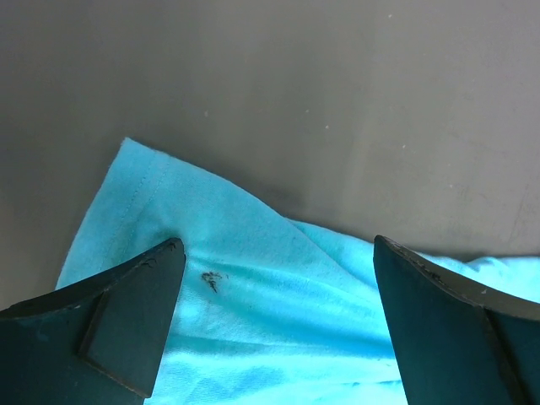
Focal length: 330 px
To line the gripper up with the cloth located at <289, 329>, it needs to move 0.3 inches right.
